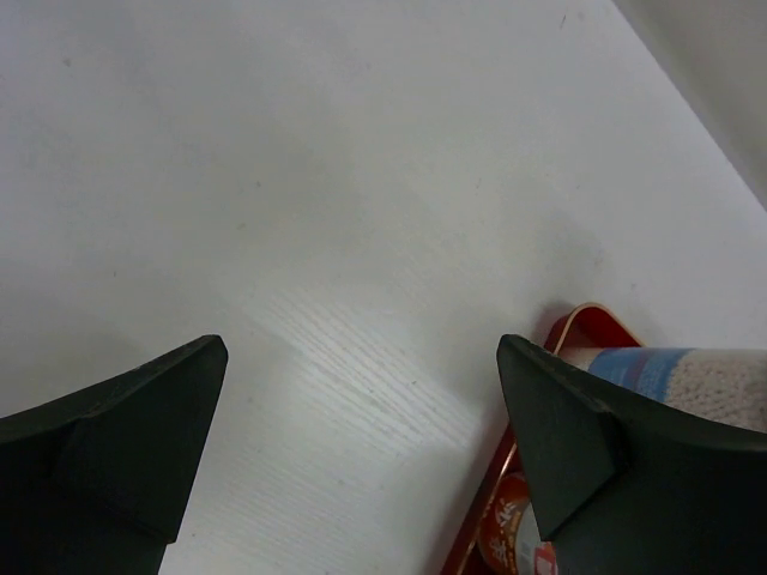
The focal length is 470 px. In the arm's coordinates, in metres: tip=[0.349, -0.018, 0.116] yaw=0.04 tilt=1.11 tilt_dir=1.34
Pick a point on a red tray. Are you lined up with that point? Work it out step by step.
Red tray: pixel (590, 326)
Where the gripper would land if lowered vertically: (272, 354)
Gap right in the picture ~ 0.221 m
Gap up in the picture ~ 0.021 m
Picture right, in the arm's axes = (cos(yaw), sin(yaw)) = (cos(0.04), sin(0.04)) = (0.999, 0.040)
Picture up, in the arm's axes = (-sin(yaw), cos(yaw)) = (-0.040, 0.999)
Move = gap right * picture right + gap up * picture up = 0.221 * (0.999, 0.040) + 0.021 * (-0.040, 0.999) = (0.220, 0.030) m
Goal = tip + move = (0.349, -0.018) + (0.220, 0.030) = (0.569, 0.012) m
Length of the move = sqrt(0.220**2 + 0.030**2) = 0.222 m
Lined up (within 0.02 m)? 0.222 >= 0.02, so no
